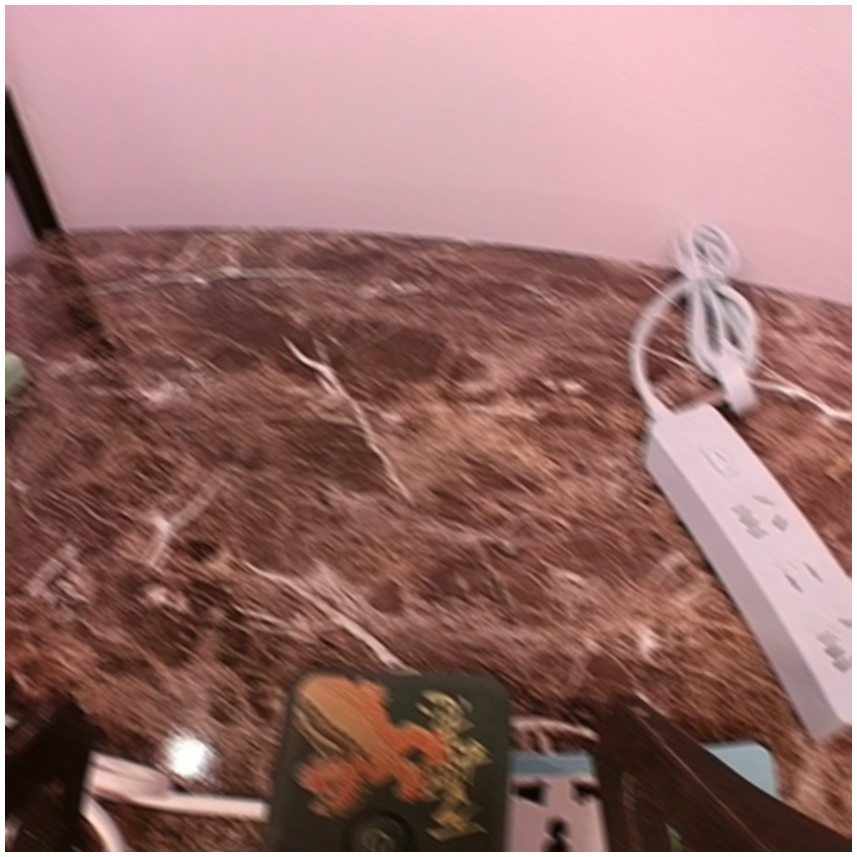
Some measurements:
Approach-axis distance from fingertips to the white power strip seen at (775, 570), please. ~9.5 cm
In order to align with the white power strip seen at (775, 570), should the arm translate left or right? right
